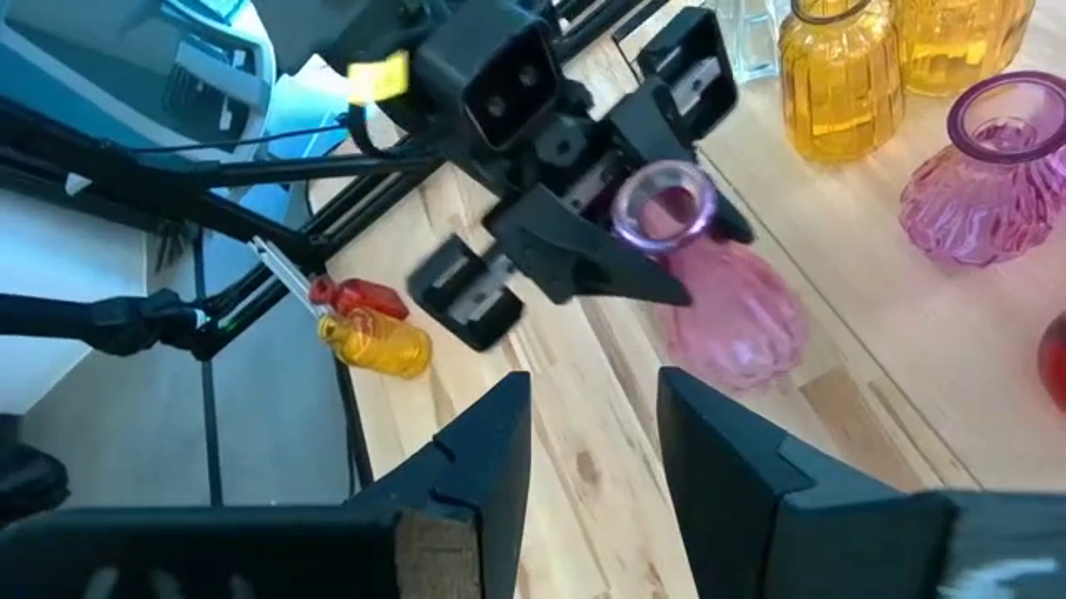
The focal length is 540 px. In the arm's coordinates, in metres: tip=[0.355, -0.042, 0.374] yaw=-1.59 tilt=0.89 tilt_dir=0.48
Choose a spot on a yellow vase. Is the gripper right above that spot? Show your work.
Yellow vase: pixel (841, 77)
Where the gripper would land: (783, 476)
Offset right in the picture ~ 0.068 m
Offset up in the picture ~ 0.183 m
Picture right, in the arm's axes = (cos(yaw), sin(yaw)) = (cos(-1.59), sin(-1.59)) = (-0.019, -1.000)
Picture up, in the arm's axes = (-sin(yaw), cos(yaw)) = (1.000, -0.019)
Move = offset right * picture right + offset up * picture up = 0.068 * (-0.019, -1.000) + 0.183 * (1.000, -0.019) = (0.182, -0.071) m
Goal = tip + move = (0.355, -0.042) + (0.182, -0.071) = (0.537, -0.113) m
Distance to move = sqrt(0.182**2 + (-0.071)**2) = 0.195 m
Lined up (within 0.02 m)? 0.195 >= 0.02, so no
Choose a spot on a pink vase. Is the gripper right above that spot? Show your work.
Pink vase: pixel (986, 190)
Where the gripper would land: (783, 476)
Offset right in the picture ~ 0.109 m
Offset up in the picture ~ 0.106 m
Picture right, in the arm's axes = (cos(yaw), sin(yaw)) = (cos(-1.59), sin(-1.59)) = (-0.019, -1.000)
Picture up, in the arm's axes = (-sin(yaw), cos(yaw)) = (1.000, -0.019)
Move = offset right * picture right + offset up * picture up = 0.109 * (-0.019, -1.000) + 0.106 * (1.000, -0.019) = (0.104, -0.111) m
Goal = tip + move = (0.355, -0.042) + (0.104, -0.111) = (0.459, -0.153) m
Distance to move = sqrt(0.104**2 + (-0.111)**2) = 0.152 m
Lined up (within 0.02 m)? 0.152 >= 0.02, so no
